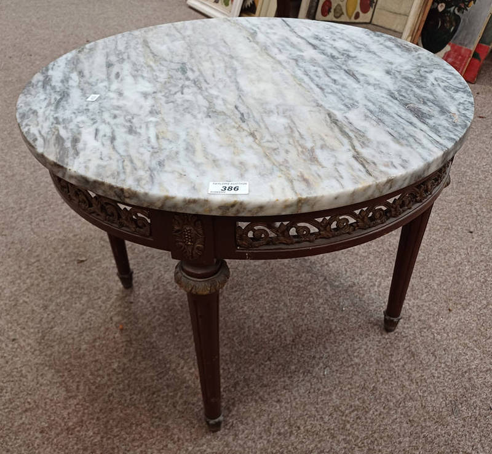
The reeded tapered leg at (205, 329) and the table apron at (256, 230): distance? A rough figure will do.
A string stretched from the reeded tapered leg at (205, 329) to the table apron at (256, 230) would measure 20 cm.
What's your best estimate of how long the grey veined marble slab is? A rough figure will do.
Taking its longest dimension, the grey veined marble slab measures about 63 cm.
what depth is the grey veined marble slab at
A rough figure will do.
The grey veined marble slab appears at a camera distance of 106 cm.
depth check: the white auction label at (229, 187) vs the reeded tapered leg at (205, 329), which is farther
Between the white auction label at (229, 187) and the reeded tapered leg at (205, 329), the more distant from the lens is the reeded tapered leg.
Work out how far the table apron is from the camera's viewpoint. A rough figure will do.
The table apron has a depth from the camera of 97 cm.
